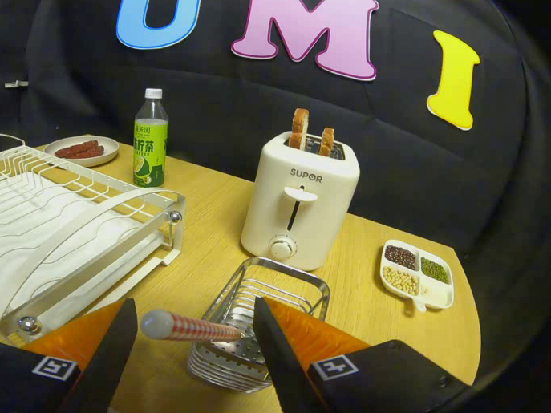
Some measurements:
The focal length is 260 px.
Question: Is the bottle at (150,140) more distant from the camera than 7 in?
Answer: yes

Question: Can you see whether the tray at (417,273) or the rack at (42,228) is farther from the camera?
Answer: tray

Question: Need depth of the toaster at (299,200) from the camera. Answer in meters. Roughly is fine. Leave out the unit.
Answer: 0.27

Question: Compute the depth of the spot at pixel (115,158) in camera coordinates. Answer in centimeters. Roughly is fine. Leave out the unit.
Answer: 55

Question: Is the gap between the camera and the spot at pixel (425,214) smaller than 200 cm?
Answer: yes

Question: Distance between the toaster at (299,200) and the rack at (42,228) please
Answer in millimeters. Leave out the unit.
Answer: 331

